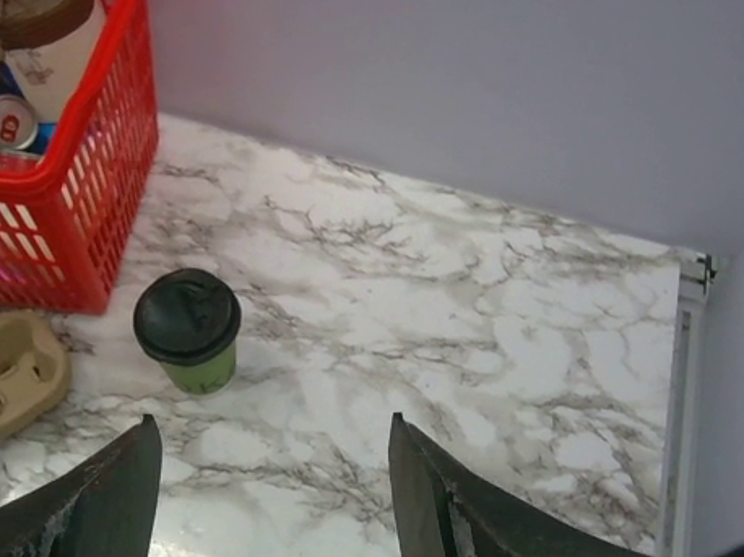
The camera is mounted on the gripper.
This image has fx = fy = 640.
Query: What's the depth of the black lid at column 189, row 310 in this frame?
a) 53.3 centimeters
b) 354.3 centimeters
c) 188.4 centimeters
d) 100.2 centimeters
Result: a
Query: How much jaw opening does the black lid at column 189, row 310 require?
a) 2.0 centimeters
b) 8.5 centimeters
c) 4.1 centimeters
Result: b
